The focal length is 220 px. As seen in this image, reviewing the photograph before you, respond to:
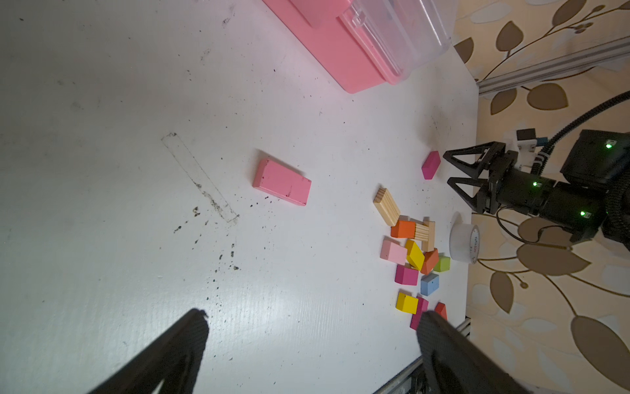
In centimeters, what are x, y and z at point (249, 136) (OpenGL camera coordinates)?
(-6.3, 5.5, -21.6)

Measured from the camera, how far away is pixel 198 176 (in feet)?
0.615

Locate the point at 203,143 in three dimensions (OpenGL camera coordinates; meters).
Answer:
(-0.096, 0.042, -0.189)

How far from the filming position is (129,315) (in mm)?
160

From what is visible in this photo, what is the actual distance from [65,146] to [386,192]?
34.7cm

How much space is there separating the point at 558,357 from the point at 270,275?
2.712 feet

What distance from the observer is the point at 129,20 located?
157 mm

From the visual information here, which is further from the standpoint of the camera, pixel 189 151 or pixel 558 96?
pixel 558 96

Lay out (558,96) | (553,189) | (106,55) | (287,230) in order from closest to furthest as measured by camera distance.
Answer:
(106,55) < (287,230) < (553,189) < (558,96)

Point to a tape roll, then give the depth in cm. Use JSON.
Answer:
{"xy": [463, 244], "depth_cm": 54.6}

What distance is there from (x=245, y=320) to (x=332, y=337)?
13.9 cm

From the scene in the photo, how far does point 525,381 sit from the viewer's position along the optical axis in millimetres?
612

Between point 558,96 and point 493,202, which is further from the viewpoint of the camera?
point 558,96

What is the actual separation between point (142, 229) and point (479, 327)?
3.017ft

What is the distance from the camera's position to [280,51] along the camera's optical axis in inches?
9.29

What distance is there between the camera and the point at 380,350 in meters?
0.375

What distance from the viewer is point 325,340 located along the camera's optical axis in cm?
28.8

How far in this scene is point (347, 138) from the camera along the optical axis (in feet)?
1.012
